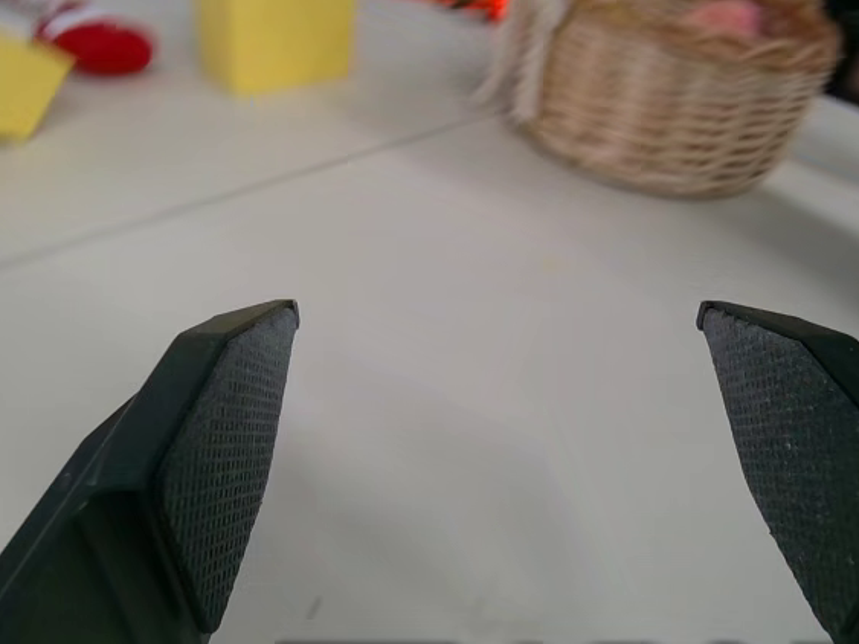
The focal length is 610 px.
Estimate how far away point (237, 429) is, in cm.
7.7
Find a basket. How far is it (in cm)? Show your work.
Location: (675, 81)
Edge pixels: (505, 9), (834, 66)
Apparent size = √((834 - 505)² + (66 - 9)²) = 334 px
True size ≈ 19.6 cm
Distance = focal length · true size / apparent size = 610 · 19.6 / 334 = 35.8 cm
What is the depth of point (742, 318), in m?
0.09
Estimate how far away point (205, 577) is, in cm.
6.6
